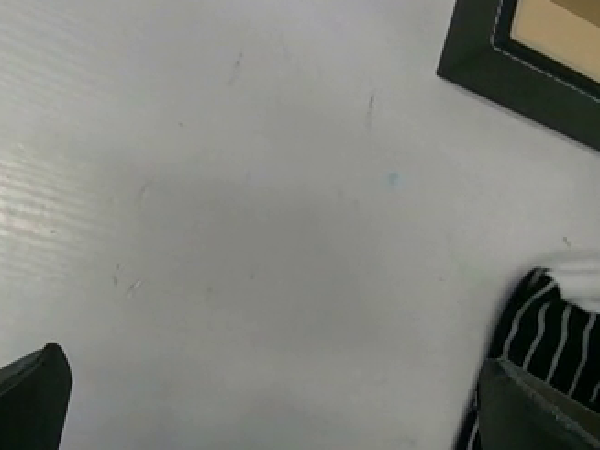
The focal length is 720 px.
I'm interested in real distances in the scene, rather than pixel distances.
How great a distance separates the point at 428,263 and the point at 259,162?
93mm

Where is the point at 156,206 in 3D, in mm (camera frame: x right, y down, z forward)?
(-59, -7, 296)

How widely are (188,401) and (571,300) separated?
7.98 inches

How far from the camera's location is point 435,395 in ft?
1.095

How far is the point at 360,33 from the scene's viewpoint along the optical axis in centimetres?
33.6

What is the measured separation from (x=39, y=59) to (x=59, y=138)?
1.23 inches

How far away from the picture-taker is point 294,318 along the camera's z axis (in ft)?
1.025

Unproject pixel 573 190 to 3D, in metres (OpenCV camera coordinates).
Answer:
(0.141, -0.017, 0.373)

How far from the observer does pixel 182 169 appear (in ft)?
0.987

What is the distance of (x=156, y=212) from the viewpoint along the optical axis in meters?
0.295

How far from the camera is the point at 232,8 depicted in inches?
12.40

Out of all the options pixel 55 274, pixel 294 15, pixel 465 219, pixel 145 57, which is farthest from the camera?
pixel 465 219

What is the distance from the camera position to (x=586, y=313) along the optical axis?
1.191ft

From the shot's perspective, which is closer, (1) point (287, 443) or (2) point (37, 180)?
(2) point (37, 180)

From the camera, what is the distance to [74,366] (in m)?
0.278

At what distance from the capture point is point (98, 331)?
0.927 ft

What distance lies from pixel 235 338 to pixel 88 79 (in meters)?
0.120

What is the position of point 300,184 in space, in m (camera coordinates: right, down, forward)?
(0.000, -0.017, 0.319)

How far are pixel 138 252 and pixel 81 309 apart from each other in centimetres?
3.2

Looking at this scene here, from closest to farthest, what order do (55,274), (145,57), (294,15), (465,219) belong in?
(55,274), (145,57), (294,15), (465,219)

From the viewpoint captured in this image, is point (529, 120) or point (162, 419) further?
point (529, 120)

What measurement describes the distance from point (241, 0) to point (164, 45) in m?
0.040

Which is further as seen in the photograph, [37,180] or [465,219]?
[465,219]
